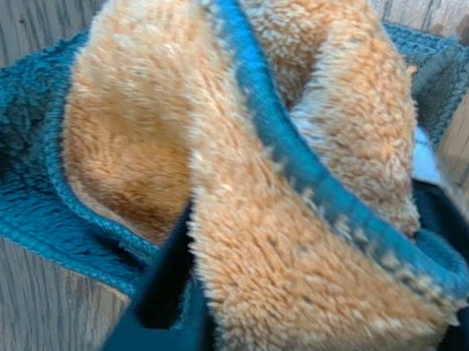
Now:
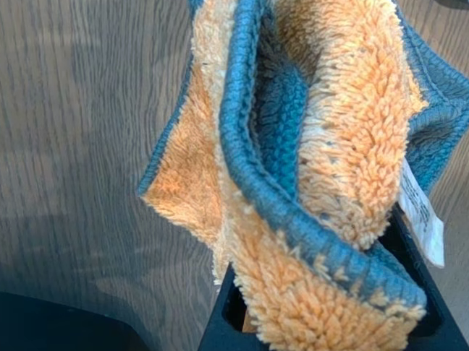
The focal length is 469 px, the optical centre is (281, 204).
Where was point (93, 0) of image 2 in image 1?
out of view
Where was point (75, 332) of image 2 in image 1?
out of view
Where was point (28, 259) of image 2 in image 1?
out of view
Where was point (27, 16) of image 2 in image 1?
out of view
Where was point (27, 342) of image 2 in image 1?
out of view
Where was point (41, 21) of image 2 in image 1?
out of view
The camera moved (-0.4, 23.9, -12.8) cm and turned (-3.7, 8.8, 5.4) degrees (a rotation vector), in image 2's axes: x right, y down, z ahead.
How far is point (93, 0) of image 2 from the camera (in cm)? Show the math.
Match in image 1: out of view, so can't triangulate
Depth ≈ 33.3 cm
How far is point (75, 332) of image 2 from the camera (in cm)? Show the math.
Match in image 1: out of view, so can't triangulate
Depth ≈ 44.4 cm
